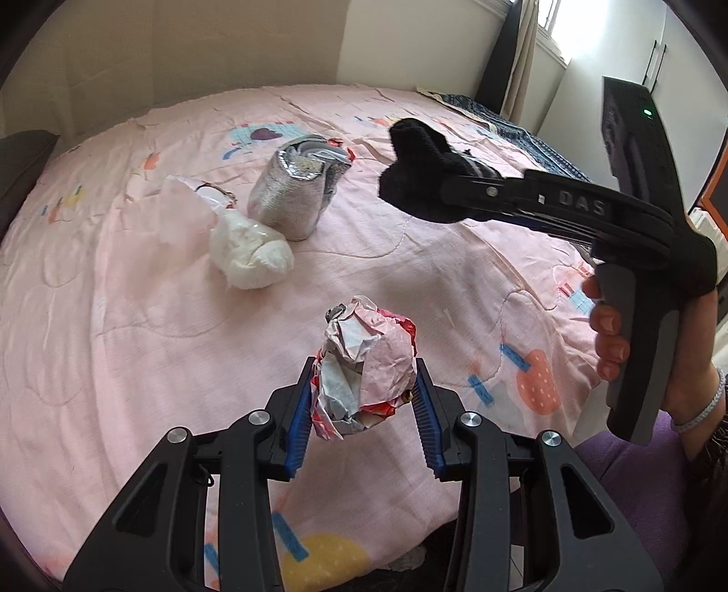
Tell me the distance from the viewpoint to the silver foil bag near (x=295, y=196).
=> 0.177 m
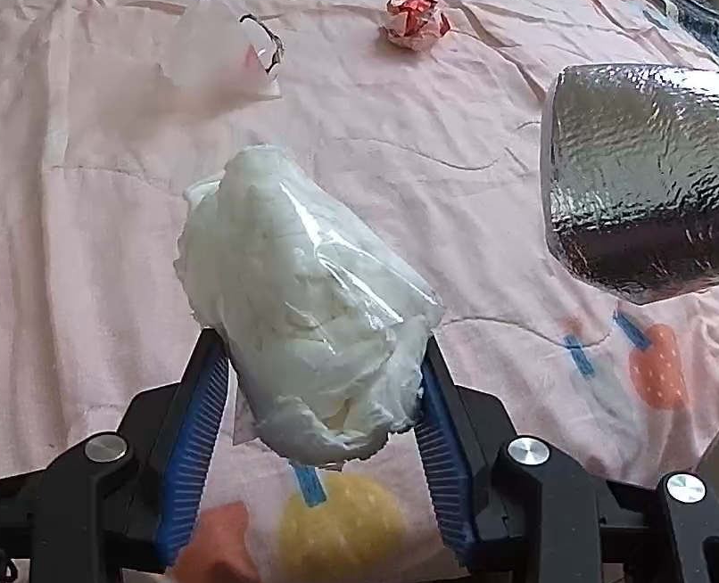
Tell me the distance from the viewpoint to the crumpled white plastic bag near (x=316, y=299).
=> 0.101 m
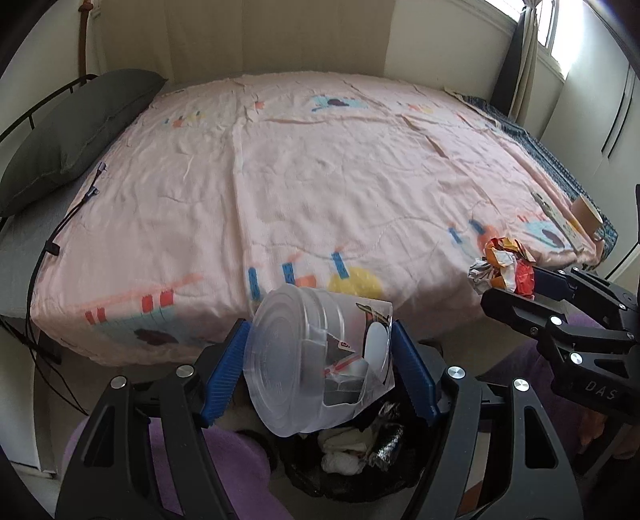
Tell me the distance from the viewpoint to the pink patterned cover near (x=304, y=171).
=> 0.294 m
